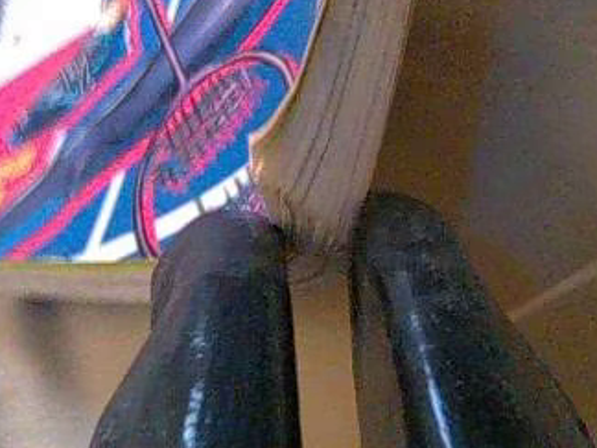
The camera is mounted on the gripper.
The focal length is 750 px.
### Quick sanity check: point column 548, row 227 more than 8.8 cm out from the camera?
Yes

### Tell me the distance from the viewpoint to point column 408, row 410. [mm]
63 mm

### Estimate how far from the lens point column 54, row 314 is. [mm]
144 mm

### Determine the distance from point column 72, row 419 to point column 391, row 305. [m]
0.088 m

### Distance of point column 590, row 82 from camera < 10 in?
Yes

